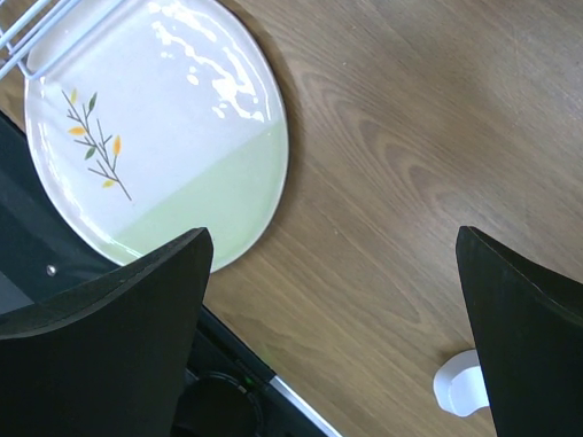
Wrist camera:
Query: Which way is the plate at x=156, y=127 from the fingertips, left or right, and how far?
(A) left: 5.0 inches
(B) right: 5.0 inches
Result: (A)
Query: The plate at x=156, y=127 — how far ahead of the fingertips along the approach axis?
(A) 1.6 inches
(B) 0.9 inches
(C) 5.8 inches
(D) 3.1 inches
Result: (C)
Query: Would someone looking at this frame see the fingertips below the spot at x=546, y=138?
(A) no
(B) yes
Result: (B)
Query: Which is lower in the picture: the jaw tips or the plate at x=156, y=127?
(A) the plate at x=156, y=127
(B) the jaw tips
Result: (B)
